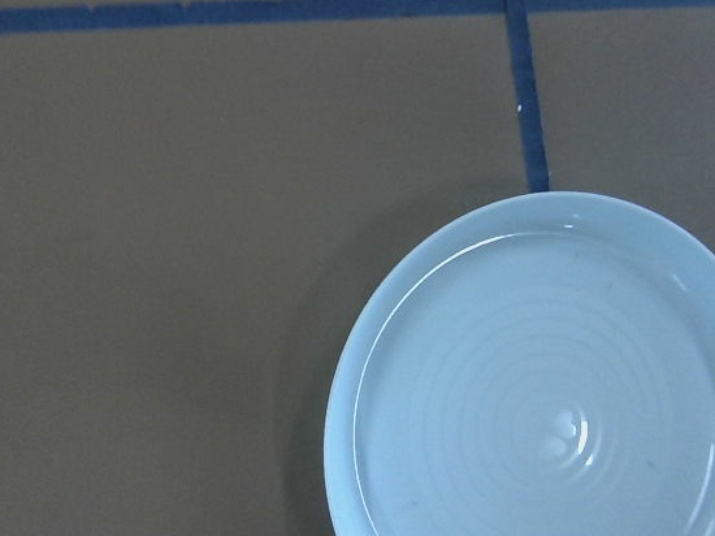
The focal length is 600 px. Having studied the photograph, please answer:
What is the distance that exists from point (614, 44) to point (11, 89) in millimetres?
246

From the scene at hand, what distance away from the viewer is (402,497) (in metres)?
0.235

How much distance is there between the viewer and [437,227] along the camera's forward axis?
0.808 feet

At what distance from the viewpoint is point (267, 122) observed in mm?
235

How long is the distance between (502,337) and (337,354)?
0.219 feet

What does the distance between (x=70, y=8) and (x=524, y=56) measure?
0.181 m

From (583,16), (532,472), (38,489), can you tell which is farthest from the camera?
(583,16)

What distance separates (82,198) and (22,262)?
31mm

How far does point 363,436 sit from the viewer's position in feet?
0.768

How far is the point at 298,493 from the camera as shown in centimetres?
23.1

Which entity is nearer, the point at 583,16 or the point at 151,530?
the point at 151,530

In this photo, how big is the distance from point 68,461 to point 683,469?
0.246 metres

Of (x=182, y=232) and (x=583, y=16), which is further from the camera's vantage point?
(x=583, y=16)

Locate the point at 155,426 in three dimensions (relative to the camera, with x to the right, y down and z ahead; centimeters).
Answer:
(-7.5, 5.9, 22.3)

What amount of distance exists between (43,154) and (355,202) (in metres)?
0.117

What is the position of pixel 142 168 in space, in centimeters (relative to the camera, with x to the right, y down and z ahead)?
(-8.1, -3.7, 22.5)

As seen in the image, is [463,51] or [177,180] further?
[463,51]

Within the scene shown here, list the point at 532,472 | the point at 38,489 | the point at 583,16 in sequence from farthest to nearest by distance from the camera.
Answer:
the point at 583,16
the point at 532,472
the point at 38,489

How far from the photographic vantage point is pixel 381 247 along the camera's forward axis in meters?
0.242

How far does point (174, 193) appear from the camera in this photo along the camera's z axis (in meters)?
0.227

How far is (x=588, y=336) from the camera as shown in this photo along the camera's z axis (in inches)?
9.86

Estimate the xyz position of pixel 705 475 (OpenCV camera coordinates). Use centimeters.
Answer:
(14.7, 8.8, 25.9)

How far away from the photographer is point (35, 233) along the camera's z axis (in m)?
0.217
